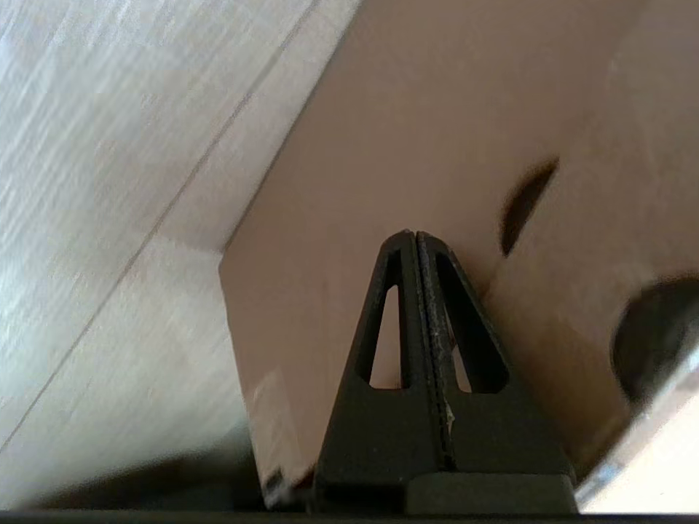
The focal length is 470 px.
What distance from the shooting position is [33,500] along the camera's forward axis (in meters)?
0.42

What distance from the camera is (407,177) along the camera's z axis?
0.16 metres

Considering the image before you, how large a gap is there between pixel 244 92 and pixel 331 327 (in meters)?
0.11

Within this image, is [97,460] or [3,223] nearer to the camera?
[3,223]

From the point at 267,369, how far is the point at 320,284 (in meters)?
0.04

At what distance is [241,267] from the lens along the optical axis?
25.1 centimetres

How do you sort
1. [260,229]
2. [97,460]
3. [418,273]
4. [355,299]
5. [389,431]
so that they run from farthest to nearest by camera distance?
[97,460], [260,229], [355,299], [418,273], [389,431]

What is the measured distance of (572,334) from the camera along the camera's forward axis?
89mm

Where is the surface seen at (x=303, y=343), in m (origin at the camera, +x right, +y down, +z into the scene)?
(-0.017, 0.031, 0.181)

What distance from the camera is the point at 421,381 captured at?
85 millimetres

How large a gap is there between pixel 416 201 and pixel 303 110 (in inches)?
4.22

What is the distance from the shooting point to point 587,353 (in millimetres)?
86

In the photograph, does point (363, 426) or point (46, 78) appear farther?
point (46, 78)

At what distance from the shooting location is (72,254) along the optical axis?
0.793 feet

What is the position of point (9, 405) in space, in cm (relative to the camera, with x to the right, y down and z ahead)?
(-22.5, 9.5, 32.0)

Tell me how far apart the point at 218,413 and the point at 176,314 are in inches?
6.08

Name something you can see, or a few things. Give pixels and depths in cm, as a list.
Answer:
- cardboard side wall (374, 190): 16.8 cm

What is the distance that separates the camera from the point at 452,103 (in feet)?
0.48
